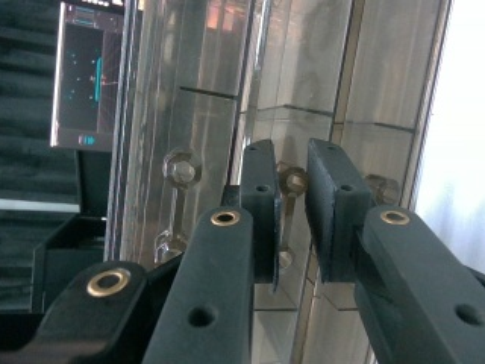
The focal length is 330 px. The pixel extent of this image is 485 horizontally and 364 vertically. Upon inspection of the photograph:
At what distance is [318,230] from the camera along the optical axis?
3.45 inches

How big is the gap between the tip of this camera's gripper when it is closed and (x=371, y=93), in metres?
0.042

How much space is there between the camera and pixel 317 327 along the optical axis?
122 mm

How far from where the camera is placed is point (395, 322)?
0.066 meters

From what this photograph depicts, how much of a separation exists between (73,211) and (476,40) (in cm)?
180.7

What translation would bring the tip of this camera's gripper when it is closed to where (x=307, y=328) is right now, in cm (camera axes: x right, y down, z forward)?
(1.1, 5.9, 1.4)

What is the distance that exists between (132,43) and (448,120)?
106 mm

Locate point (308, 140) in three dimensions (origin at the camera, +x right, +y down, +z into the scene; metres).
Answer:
(0.021, -0.013, 0.101)

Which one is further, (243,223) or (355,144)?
(355,144)

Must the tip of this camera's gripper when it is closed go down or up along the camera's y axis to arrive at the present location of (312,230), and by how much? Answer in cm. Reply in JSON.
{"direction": "down", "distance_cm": 1.9}

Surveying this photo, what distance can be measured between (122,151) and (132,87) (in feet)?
0.060

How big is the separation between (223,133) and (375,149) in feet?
0.180

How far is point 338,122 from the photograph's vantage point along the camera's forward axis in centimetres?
11.1

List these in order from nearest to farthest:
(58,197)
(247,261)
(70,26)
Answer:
1. (247,261)
2. (70,26)
3. (58,197)

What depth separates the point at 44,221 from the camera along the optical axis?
5.400 feet

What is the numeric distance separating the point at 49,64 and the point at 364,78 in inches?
72.77

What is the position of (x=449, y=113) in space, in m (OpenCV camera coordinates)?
(0.073, -0.024, 0.111)

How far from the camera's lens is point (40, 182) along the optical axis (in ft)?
5.344

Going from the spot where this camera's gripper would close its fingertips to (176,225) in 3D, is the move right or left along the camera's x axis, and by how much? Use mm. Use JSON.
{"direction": "left", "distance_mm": 33}

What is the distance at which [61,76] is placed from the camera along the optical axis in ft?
4.481

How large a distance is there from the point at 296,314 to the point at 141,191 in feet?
0.222

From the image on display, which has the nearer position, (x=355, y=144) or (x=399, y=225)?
(x=399, y=225)

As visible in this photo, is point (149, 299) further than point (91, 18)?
No

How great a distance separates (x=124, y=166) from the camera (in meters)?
0.097

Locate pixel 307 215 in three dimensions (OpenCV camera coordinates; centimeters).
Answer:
(2.0, 1.0, 9.9)

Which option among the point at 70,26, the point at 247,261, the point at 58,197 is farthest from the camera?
the point at 58,197

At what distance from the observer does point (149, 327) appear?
0.063 m
